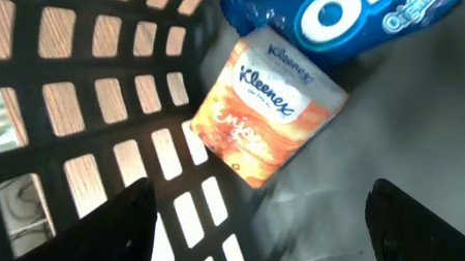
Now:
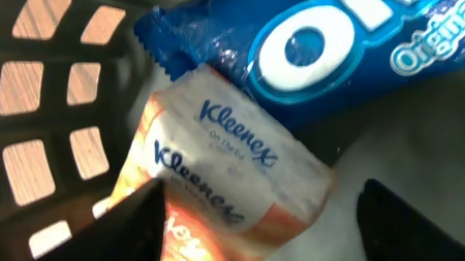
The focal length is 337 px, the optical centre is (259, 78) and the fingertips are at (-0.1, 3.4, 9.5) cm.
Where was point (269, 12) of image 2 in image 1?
out of view
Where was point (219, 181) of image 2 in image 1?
[280, 88]
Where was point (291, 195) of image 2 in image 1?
[322, 99]
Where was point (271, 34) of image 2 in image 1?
[309, 6]
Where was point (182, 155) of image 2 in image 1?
[258, 73]
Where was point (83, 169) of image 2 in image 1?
[175, 99]
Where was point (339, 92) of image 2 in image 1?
[351, 42]
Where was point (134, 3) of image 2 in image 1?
out of view
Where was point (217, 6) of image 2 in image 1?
out of view
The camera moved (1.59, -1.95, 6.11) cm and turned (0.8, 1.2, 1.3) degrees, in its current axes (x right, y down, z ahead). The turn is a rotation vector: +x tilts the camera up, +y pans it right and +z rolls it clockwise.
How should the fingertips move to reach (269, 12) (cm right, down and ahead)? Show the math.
In image 1: out of view, so can't triangulate
Depth by eye ≈ 10.1 cm
Right of the camera = (x - centre x) * depth / focal length = (269 - 259) * 10.1 / 337 = 0.3 cm
Down from the camera = (y - centre y) * depth / focal length = (12 - 78) * 10.1 / 337 = -2.0 cm
Offset = (right, down, depth) - fingertips = (0.3, -2.0, 10.1) - (-0.1, 3.4, 9.5) = (0.4, -5.4, 0.6) cm
Between the fingers? no
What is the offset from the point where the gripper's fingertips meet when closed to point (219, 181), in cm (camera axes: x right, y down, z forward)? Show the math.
In image 1: (280, 88)
Lens distortion: small
With the camera's turn undone = (280, 88) rotated by (-0.8, -1.2, -1.3) degrees = (273, 92)
Parallax in y = 92 - 181 = -89 px
Pixels from centre = 92 - 78 = 14 px
Depth = (focal length * move down - pixels from centre * move ahead) / parallax = (337 * (-1.95) - 14 * 6.11) / (-89) = (-657.15 - 85.54) / (-89) = -742.69 / (-89) = 8.3 cm
Right of the camera = (x - centre x) * depth / focal length = (219 - 259) * 8.3 / 337 = -1.0 cm
Down from the camera = (y - centre y) * depth / focal length = (181 - 78) * 8.3 / 337 = 2.5 cm
Offset = (right, down, depth) - fingertips = (-1.0, 2.5, 8.3) - (-0.1, 3.4, 9.5) = (-0.9, -0.9, -1.2) cm
Between the fingers? maybe
